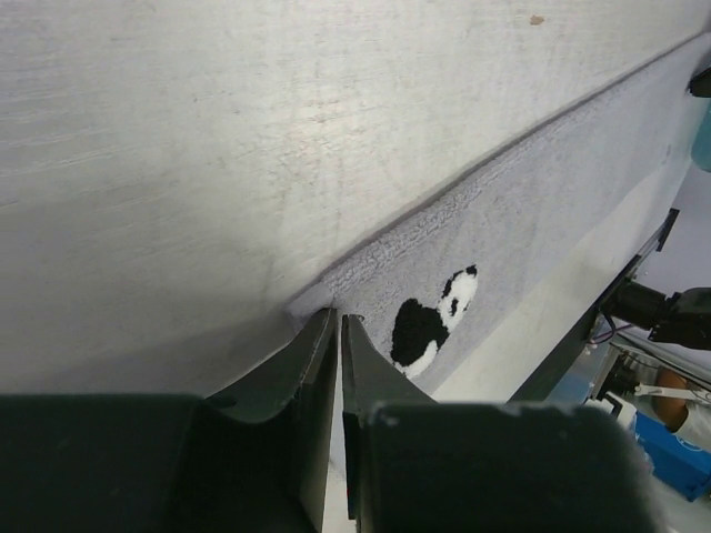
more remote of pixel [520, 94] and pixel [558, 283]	Pixel [558, 283].
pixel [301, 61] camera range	10.7 cm.
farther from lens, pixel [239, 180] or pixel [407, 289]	Pixel [407, 289].
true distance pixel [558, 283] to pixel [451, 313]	20.9 cm.
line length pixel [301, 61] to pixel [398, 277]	9.4 cm.
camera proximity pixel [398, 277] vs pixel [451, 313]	Pixel [398, 277].
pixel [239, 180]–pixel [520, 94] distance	14.8 cm.
